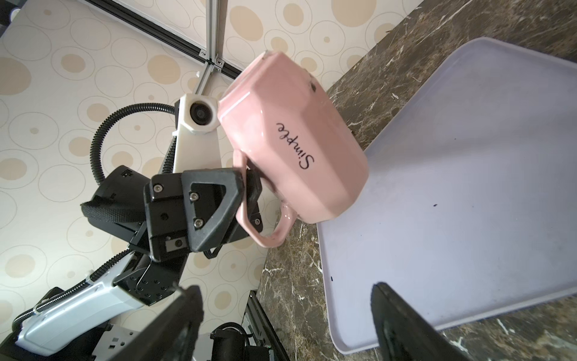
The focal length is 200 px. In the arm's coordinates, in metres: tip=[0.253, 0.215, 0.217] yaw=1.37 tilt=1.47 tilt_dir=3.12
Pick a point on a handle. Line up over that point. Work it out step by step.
Handle: at (273, 241)
Where the gripper would land: (520, 349)
Offset right in the picture ~ -0.039 m
Offset up in the picture ~ 0.054 m
Picture right, in the arm's axes = (cos(yaw), sin(yaw)) = (cos(1.37), sin(1.37)) = (0.199, 0.980)
Picture up, in the arm's axes = (-sin(yaw), cos(yaw)) = (-0.980, 0.199)
Move = offset right * picture right + offset up * picture up = -0.039 * (0.199, 0.980) + 0.054 * (-0.980, 0.199) = (-0.061, -0.027) m
Target = tip + move = (0.253, 0.215) + (-0.061, -0.027) = (0.192, 0.188) m
Distance to move = sqrt((-0.061)**2 + (-0.027)**2) = 0.067 m
Lined up before moving (within 0.02 m)? 0.067 >= 0.02, so no
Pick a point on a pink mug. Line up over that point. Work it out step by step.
Pink mug: at (285, 128)
Where the gripper would land: (520, 349)
Offset right in the picture ~ 0.038 m, after correcting for the viewing angle (in raw pixels, the point is left of the landing spot)
Offset up in the picture ~ 0.072 m
Picture right, in the arm's axes = (cos(yaw), sin(yaw)) = (cos(1.37), sin(1.37)) = (0.199, 0.980)
Picture up, in the arm's axes = (-sin(yaw), cos(yaw)) = (-0.980, 0.199)
Move = offset right * picture right + offset up * picture up = 0.038 * (0.199, 0.980) + 0.072 * (-0.980, 0.199) = (-0.063, 0.052) m
Target = tip + move = (0.253, 0.215) + (-0.063, 0.052) = (0.190, 0.267) m
Distance to move = sqrt((-0.063)**2 + 0.052**2) = 0.082 m
Lined up before moving (within 0.02 m)? 0.082 >= 0.02, so no
